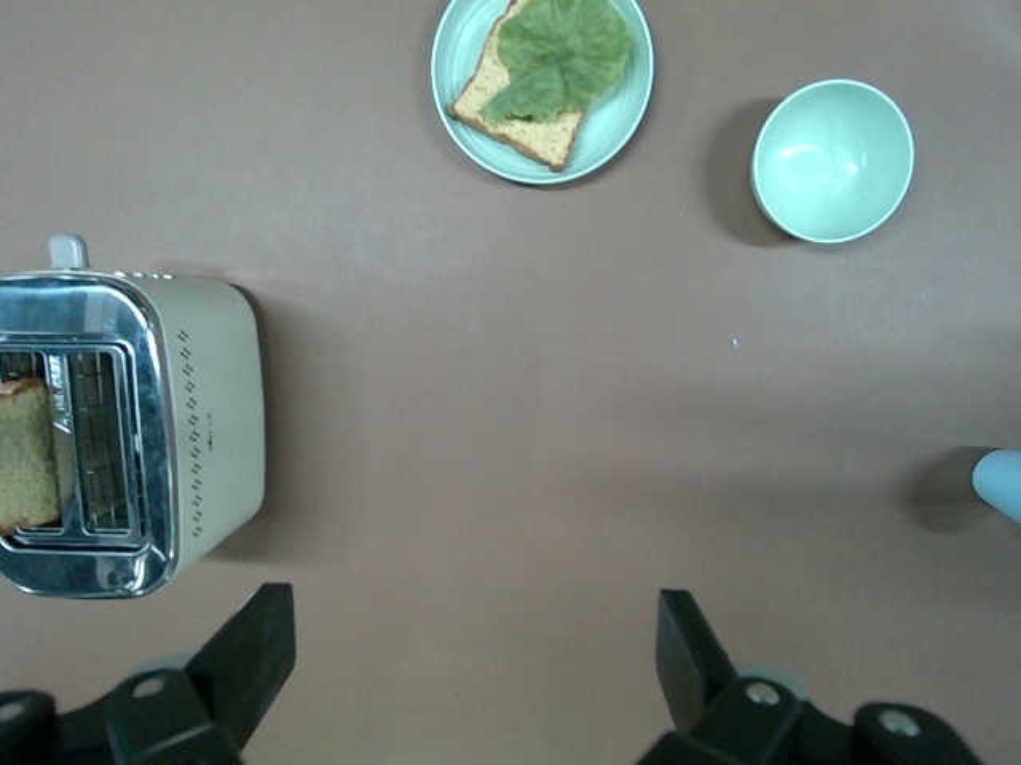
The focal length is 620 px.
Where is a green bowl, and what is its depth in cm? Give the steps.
Position in the image: (835, 150)
Edge pixels: (832, 80), (832, 243)
Size in the image = 243 − 80 = 163 px
Physical size ≈ 13.6 cm
Depth = focal length × physical size ÷ size in the image = 620 × 13.6 ÷ 163 = 51.7 cm
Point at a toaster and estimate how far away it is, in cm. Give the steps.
Position in the image: (147, 359)
Edge pixels: (132, 273), (132, 595)
Size in the image = 595 − 273 = 322 px
Physical size ≈ 25.4 cm
Depth = focal length × physical size ÷ size in the image = 620 × 25.4 ÷ 322 = 48.9 cm
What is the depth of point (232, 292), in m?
0.59
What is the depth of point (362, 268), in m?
0.60
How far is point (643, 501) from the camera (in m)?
0.63
